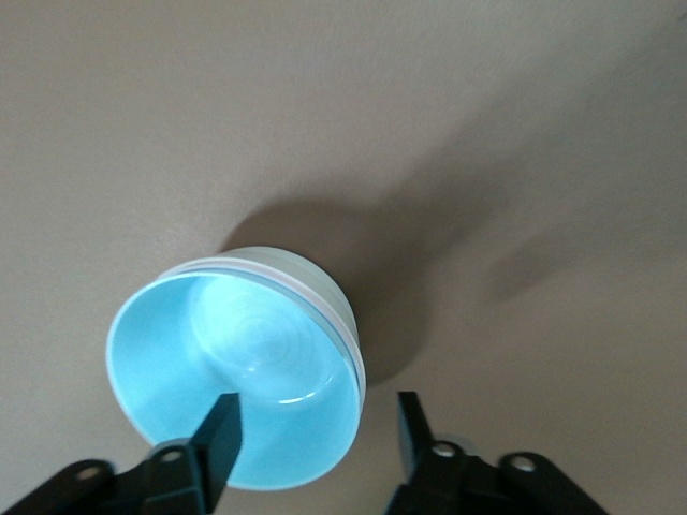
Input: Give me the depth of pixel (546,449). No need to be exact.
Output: 23 cm
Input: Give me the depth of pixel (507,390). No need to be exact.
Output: 22 cm
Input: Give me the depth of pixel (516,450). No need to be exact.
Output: 23 cm
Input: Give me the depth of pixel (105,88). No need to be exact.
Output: 20 cm
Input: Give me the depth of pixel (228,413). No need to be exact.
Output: 14 cm
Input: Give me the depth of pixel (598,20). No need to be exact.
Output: 16 cm
